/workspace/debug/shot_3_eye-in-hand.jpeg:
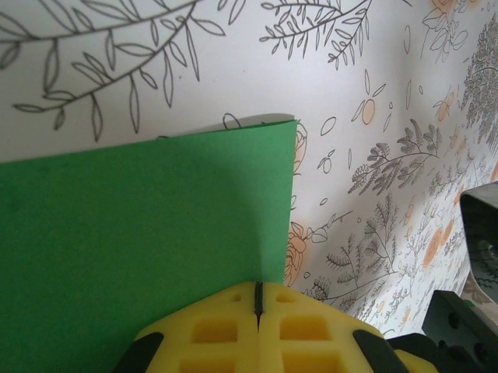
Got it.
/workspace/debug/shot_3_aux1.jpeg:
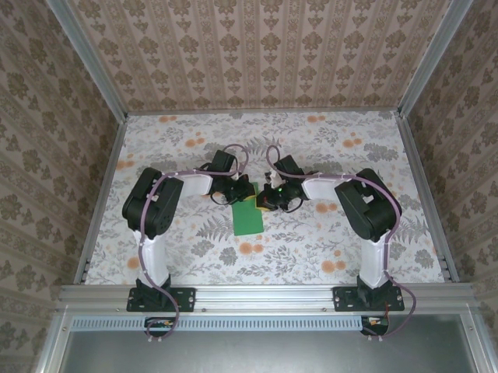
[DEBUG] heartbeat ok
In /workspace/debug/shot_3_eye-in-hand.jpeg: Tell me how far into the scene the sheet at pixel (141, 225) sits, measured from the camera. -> 2.4 in.
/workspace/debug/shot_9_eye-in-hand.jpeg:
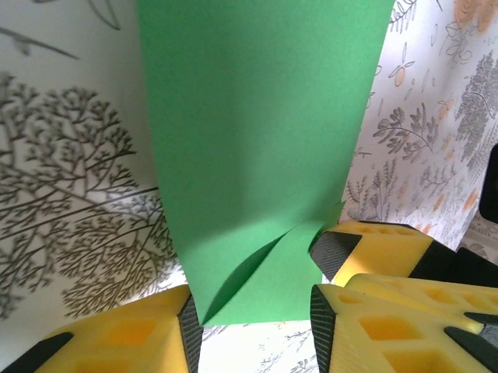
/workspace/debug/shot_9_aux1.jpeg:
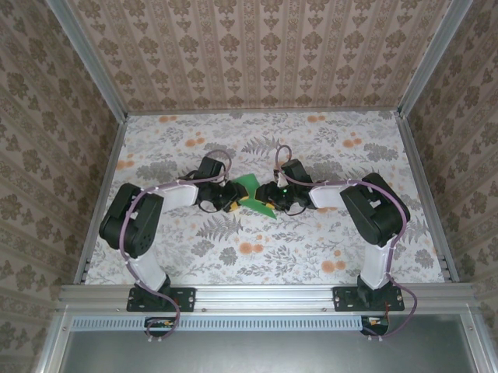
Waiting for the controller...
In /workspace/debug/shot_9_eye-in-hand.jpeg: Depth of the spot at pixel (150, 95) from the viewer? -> 2.8 in.
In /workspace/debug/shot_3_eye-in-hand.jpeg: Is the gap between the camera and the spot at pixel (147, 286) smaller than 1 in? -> No.
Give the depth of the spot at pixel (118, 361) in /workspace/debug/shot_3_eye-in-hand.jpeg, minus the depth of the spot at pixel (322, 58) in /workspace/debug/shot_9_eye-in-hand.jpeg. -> -1.2 in.
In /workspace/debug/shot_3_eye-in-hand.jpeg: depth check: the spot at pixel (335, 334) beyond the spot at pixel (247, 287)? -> No.
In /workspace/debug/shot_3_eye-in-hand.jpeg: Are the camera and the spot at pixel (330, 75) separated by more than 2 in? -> Yes.
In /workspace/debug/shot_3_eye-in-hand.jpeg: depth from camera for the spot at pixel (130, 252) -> 2.4 in.
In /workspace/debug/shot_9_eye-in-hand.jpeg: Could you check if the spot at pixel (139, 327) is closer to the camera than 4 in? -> Yes.
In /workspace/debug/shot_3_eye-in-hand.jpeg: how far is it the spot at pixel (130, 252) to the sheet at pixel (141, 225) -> 0.2 in.
